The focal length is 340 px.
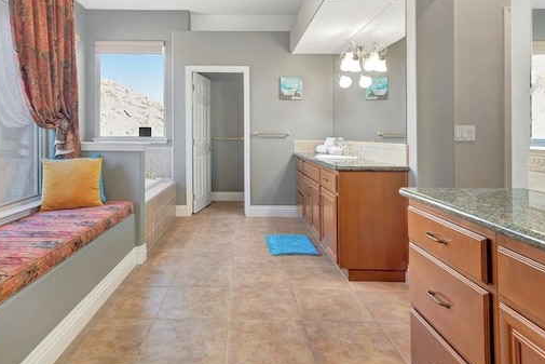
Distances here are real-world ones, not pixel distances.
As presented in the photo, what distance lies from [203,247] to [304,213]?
1349mm

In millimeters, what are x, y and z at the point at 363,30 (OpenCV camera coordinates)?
(929, -1570, 3561)

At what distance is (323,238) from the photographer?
10.5 feet

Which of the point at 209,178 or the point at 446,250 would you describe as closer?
the point at 446,250

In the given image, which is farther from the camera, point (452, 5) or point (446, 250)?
point (452, 5)

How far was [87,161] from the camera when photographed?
8.40 ft

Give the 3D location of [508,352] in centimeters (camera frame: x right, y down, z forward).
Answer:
(61, 44, 96)

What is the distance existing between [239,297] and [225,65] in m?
3.31

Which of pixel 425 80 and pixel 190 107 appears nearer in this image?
pixel 425 80

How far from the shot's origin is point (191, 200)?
477cm

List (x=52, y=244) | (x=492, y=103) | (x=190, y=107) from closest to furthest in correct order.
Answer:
(x=52, y=244) → (x=492, y=103) → (x=190, y=107)

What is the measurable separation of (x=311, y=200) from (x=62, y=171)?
237cm

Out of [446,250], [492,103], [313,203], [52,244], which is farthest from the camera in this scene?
[313,203]

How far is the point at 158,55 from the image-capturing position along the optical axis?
464cm

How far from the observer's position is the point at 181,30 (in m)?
4.56

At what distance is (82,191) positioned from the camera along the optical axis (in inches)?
97.9

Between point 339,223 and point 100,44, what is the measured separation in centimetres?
404

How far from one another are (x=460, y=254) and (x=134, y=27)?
4.83 metres

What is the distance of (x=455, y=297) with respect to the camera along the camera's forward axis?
118 cm

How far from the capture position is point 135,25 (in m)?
4.52

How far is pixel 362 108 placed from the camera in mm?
3829

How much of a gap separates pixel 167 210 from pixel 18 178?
186cm

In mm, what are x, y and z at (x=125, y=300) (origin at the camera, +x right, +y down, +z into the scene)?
(-977, 786, 2225)
